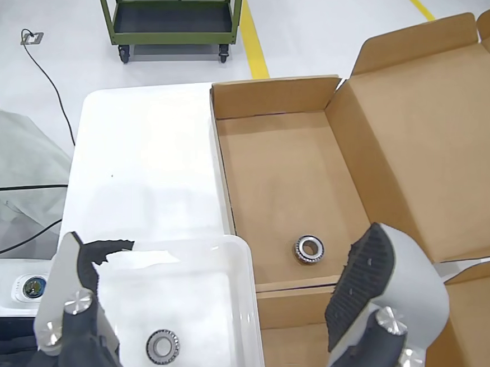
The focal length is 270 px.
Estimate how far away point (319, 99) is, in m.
0.44
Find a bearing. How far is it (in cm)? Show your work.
Pixel: (162, 347)
Opposite edges: (163, 329), (163, 365)
Apparent size = 365 − 329 = 36 px
Physical size ≈ 3.8 cm
Depth = focal length × physical size / apparent size = 270 × 3.8 / 36 = 28.5 cm
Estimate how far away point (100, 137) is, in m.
0.44
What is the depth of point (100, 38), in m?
1.41
